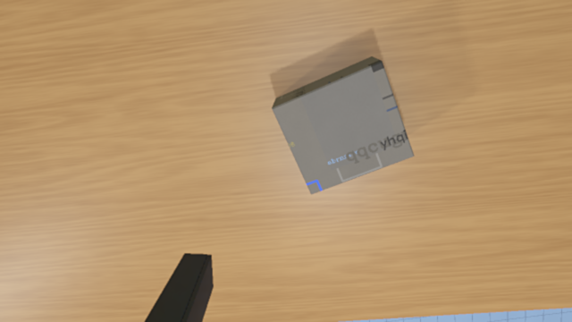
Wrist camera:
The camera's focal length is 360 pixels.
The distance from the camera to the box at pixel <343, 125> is 21.1 cm.
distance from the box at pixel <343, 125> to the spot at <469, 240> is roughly 14.8 cm
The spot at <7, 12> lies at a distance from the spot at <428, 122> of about 28.6 cm.
